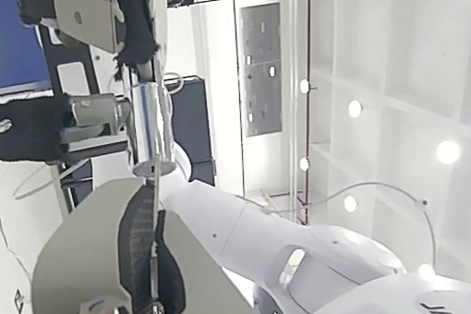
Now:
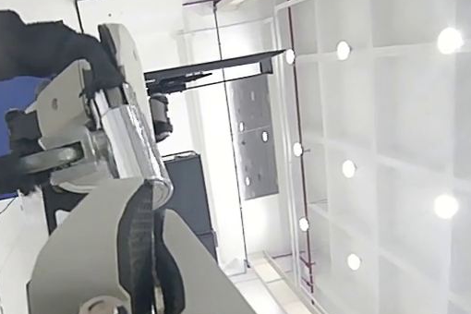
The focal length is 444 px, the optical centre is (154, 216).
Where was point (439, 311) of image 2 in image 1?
[428, 256]
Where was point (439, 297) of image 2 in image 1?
[430, 242]
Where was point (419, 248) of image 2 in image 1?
[416, 192]
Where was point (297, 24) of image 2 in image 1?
out of view
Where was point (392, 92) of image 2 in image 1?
[408, 30]
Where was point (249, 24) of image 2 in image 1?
out of view
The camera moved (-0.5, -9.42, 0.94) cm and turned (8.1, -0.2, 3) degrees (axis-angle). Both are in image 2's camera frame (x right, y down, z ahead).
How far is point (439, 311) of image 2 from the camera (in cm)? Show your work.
In image 1: (428, 256)
Lens distortion: too large to triangulate
Estimated depth ≈ 471.1 cm
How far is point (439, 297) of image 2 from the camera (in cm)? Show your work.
In image 1: (430, 242)
Lens distortion: too large to triangulate
Estimated depth ≈ 467.8 cm
